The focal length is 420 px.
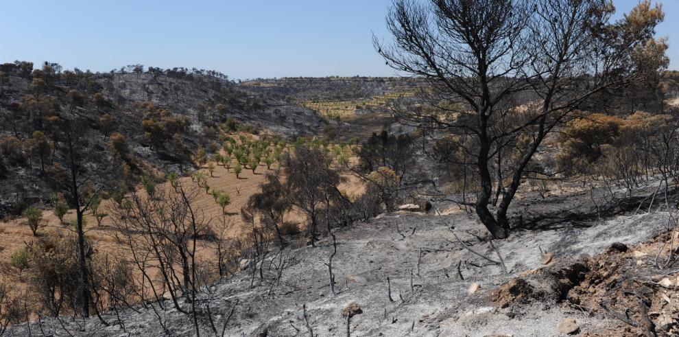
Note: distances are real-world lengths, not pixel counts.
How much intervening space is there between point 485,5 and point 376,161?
2401cm

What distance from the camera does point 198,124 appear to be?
59781mm

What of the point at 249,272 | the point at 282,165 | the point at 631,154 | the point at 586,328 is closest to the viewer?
the point at 586,328

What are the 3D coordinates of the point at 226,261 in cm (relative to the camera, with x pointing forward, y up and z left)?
(1655, -367, 447)

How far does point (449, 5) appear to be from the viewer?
24.0ft

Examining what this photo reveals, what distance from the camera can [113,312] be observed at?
10.1m

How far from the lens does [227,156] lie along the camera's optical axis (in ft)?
154

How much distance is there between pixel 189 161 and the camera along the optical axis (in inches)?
1793

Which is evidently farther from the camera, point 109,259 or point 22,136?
point 22,136

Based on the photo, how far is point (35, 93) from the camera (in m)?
48.0

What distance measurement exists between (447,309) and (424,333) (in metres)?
0.55

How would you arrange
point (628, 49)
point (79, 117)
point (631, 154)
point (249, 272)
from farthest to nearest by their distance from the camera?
point (79, 117), point (631, 154), point (249, 272), point (628, 49)

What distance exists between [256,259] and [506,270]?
799 centimetres

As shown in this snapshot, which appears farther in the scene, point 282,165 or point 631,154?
point 282,165

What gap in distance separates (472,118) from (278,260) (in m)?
6.98

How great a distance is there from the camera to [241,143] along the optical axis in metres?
56.6

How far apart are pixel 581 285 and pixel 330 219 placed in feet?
45.8

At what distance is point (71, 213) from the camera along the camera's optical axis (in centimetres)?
2916

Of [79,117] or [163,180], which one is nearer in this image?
[163,180]

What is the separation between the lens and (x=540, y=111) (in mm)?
9492

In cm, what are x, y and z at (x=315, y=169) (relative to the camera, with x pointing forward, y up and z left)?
(2386, -4, 139)

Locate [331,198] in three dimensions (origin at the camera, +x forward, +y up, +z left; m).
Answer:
(22.36, -1.58, 0.42)

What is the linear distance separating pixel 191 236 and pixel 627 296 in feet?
66.8
